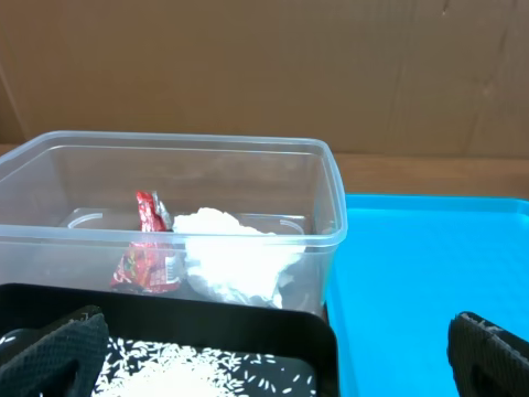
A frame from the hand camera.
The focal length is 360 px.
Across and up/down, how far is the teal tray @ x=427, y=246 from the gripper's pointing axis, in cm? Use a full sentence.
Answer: It's 16.3 cm to the right and 14.9 cm down in the gripper's frame.
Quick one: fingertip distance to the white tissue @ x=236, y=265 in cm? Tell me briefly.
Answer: Roughly 16.5 cm.
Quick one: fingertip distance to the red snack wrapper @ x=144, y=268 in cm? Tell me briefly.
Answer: Roughly 19.1 cm.
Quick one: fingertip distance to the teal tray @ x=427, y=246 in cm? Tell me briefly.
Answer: Roughly 34.4 cm.
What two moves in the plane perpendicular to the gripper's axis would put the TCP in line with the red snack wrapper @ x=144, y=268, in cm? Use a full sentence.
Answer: The gripper should go 9.8 cm to the left and 8.6 cm down.
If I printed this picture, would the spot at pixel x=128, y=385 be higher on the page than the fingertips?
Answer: No.
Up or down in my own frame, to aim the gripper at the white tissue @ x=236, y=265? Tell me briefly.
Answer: The gripper should go down.
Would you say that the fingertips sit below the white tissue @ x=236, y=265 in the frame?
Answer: Yes.
